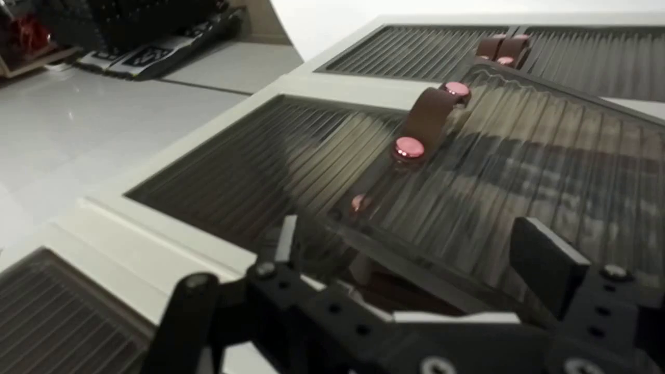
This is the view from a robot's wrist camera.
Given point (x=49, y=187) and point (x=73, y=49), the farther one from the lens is point (x=73, y=49).
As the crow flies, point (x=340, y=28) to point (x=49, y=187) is 83 centimeters.
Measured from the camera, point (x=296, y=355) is 10 centimeters away.
